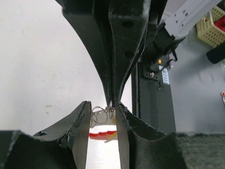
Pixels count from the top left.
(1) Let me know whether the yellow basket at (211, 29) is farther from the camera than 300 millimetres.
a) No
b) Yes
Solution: b
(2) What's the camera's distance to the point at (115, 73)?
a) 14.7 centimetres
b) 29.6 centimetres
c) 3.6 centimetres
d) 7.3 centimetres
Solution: a
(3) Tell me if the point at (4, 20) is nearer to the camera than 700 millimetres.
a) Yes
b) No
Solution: a
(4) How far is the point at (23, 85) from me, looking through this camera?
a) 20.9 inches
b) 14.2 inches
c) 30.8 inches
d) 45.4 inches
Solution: b
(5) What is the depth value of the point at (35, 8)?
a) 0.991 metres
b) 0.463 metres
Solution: b
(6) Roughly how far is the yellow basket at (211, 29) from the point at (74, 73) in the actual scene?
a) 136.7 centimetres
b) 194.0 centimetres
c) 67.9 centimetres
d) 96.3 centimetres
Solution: c
